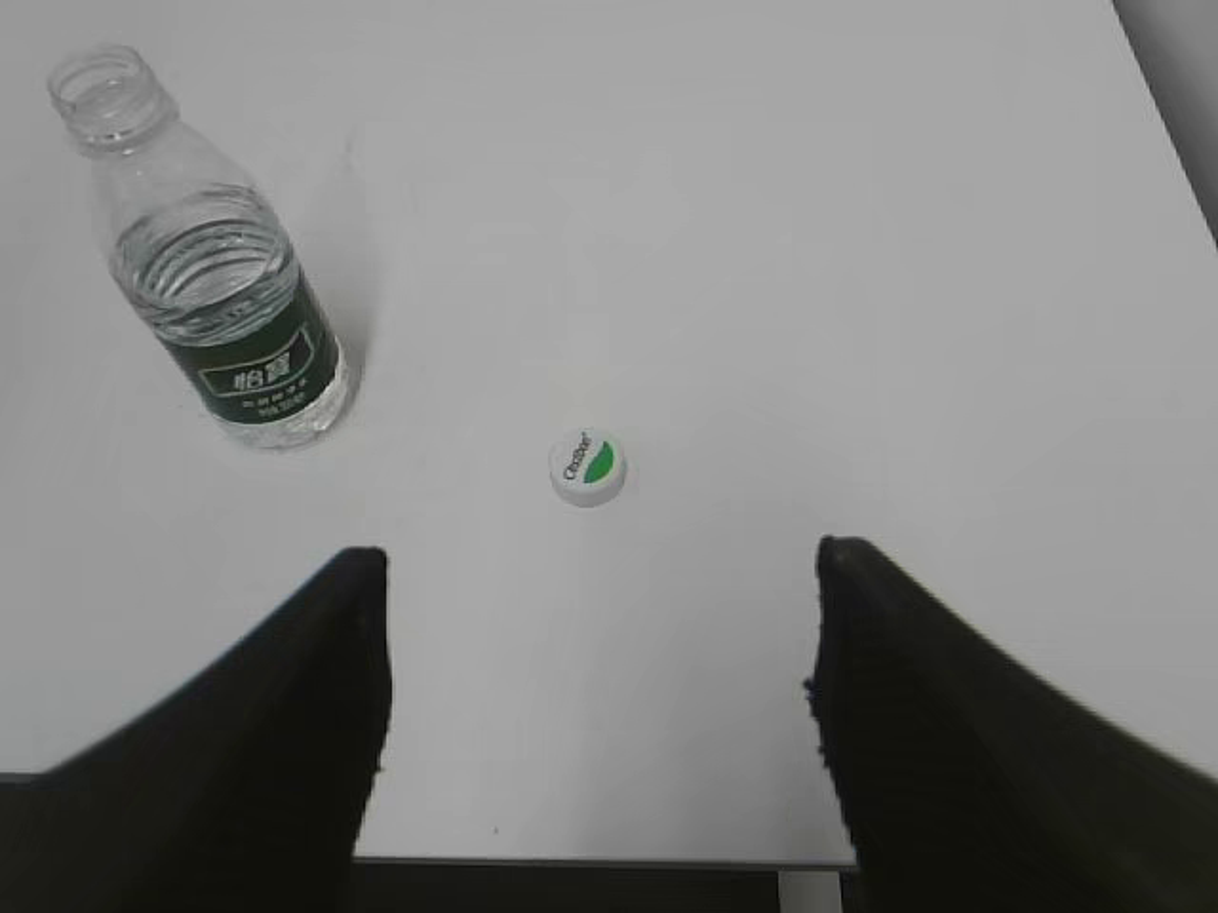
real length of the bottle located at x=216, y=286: 169 millimeters
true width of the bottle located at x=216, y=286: 56 millimeters
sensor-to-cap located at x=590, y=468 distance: 371 millimeters
